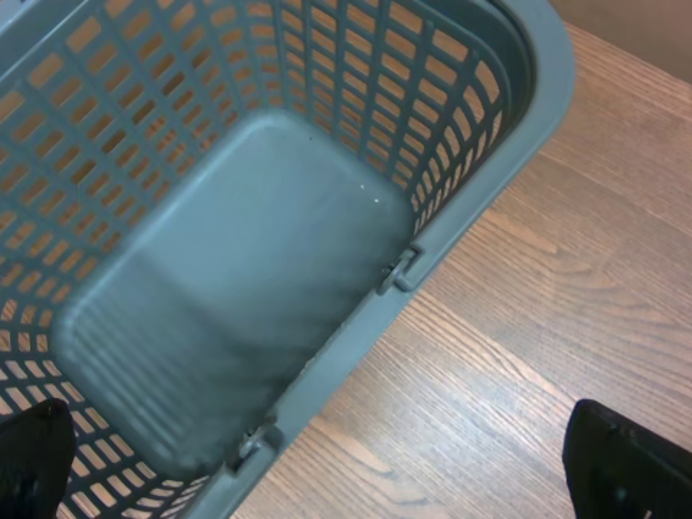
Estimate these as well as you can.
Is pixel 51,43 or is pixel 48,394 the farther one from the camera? pixel 48,394
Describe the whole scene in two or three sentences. An empty grey plastic basket with rows of slots in its sides sits on a brown wood-grain surface. The view looks down into it from above, and dark gripper fingers show at the lower left and lower right edges.
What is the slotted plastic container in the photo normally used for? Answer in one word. Carrying
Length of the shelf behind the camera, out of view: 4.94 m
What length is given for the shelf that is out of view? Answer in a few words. 4.94 m
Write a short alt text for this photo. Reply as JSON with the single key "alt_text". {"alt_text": "An empty grey plastic basket with slotted sides on a wood-grain surface, seen from above"}
